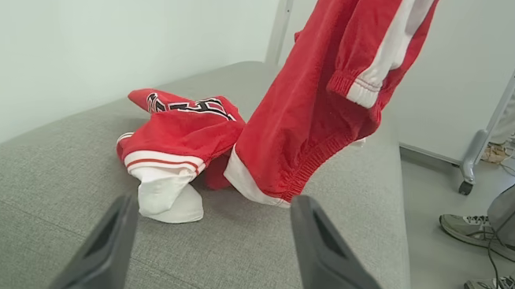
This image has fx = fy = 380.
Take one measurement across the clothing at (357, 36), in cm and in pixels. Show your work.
Real size ≈ 8.4 cm
Opposite edges: (312, 11), (410, 66)
Size in the image = sqrt((410 - 312)^2 + (66 - 11)^2) = 112 px
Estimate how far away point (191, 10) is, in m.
0.92
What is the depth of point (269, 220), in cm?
40.8
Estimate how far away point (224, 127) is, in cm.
37.2
